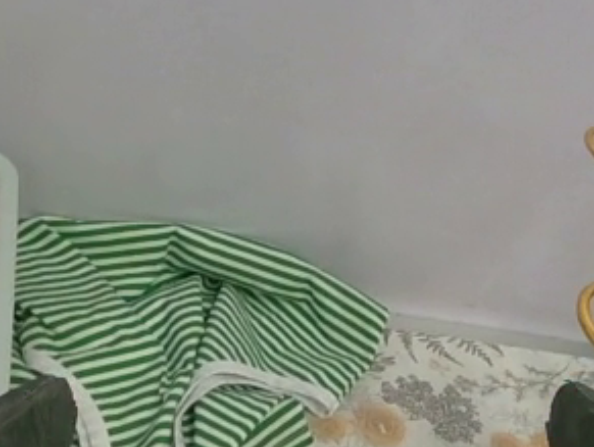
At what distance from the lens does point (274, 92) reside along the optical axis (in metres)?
0.568

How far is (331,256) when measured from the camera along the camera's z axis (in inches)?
26.24

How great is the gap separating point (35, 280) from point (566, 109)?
16.07 inches

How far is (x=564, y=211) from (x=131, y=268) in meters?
0.352

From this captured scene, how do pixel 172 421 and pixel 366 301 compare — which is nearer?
pixel 172 421

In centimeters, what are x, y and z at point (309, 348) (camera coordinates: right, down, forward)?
(1.0, 9.9, 62.3)

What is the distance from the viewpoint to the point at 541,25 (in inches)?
21.55

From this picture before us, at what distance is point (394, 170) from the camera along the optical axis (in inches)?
24.23

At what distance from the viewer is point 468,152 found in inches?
23.94

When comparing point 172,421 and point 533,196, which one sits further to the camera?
point 533,196

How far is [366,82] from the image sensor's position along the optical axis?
56.7cm

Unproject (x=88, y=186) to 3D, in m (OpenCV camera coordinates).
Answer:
(-0.157, -0.027, 0.610)

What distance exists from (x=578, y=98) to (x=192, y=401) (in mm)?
351

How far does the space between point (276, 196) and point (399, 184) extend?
0.315ft

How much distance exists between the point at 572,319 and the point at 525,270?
0.286 ft

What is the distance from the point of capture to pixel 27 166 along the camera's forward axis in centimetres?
59.5

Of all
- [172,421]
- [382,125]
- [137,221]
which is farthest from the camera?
[137,221]

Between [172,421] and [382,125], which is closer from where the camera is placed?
[172,421]

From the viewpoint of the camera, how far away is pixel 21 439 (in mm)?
125

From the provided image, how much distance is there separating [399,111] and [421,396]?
0.223 m

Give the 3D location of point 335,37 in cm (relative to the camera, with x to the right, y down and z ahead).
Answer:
(2.6, -12.3, 54.4)

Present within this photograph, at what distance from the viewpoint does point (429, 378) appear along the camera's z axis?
2.099ft

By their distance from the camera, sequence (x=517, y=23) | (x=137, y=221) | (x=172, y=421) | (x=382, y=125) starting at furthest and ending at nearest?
(x=137, y=221)
(x=382, y=125)
(x=517, y=23)
(x=172, y=421)
